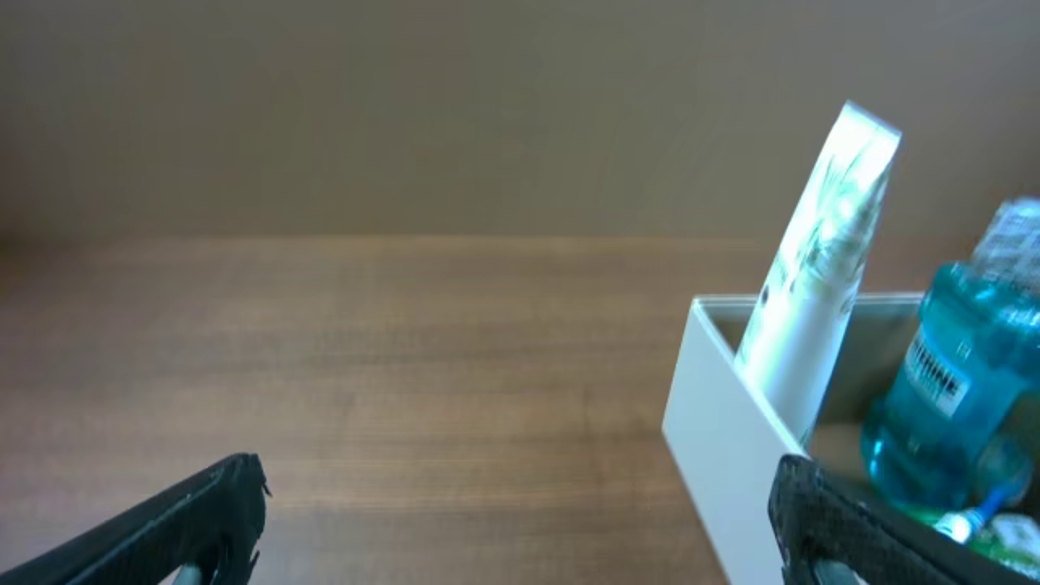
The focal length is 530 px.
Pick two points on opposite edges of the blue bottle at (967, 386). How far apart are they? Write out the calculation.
Actual size ≈ 12.5 cm
Edges: (919, 503), (1011, 284)
Size in pixels = √((1011 − 919)² + (503 − 284)²) = 238 px
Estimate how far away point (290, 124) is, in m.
0.543
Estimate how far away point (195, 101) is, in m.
0.524
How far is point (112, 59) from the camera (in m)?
0.500
